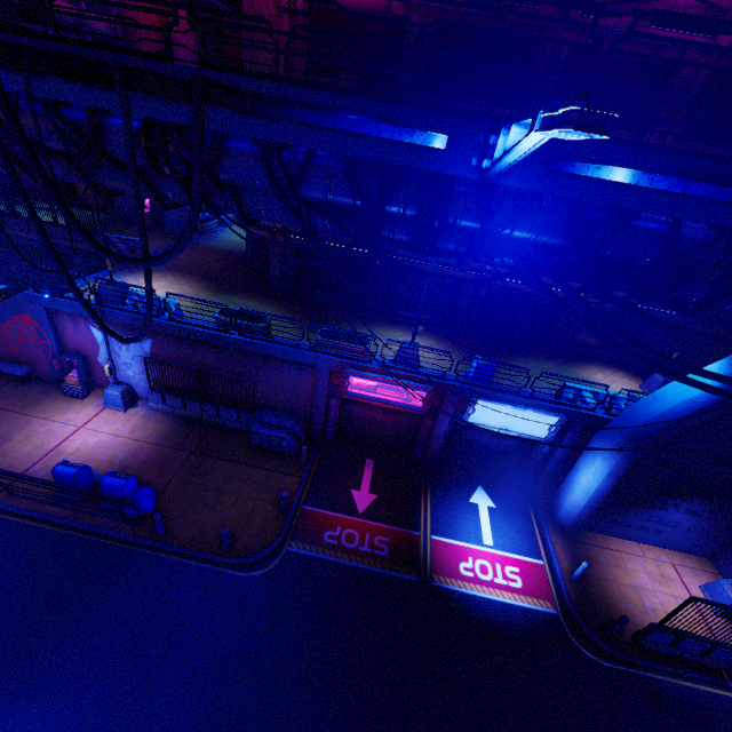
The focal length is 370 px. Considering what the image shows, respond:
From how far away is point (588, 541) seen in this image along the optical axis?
14.9m

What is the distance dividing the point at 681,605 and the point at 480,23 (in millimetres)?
20656

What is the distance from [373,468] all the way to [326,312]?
817 cm

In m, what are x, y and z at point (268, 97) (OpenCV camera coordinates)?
(-1.06, -2.92, 3.98)

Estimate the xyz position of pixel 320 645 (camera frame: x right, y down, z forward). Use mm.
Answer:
(-1310, 8106, 10609)

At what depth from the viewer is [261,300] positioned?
19109 millimetres

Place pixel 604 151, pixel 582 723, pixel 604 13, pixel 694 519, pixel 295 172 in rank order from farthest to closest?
pixel 694 519
pixel 604 13
pixel 582 723
pixel 295 172
pixel 604 151

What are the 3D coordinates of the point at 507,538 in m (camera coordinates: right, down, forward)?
(5.64, 6.87, 14.62)

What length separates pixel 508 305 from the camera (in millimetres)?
19125

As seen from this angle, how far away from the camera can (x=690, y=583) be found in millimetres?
13961

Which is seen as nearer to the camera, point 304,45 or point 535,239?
point 535,239

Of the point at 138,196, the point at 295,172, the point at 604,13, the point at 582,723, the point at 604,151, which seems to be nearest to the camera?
the point at 138,196

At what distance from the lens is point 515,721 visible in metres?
9.87

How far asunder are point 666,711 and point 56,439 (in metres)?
22.8

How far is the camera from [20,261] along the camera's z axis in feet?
72.5

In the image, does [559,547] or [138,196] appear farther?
[559,547]

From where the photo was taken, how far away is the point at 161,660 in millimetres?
9773

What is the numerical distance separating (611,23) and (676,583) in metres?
19.6

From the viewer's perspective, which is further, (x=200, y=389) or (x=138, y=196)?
(x=200, y=389)

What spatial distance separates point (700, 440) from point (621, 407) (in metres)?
2.82

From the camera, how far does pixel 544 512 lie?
15.7 meters

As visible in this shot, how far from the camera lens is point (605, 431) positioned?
13.5 m

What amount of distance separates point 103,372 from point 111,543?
28.4ft
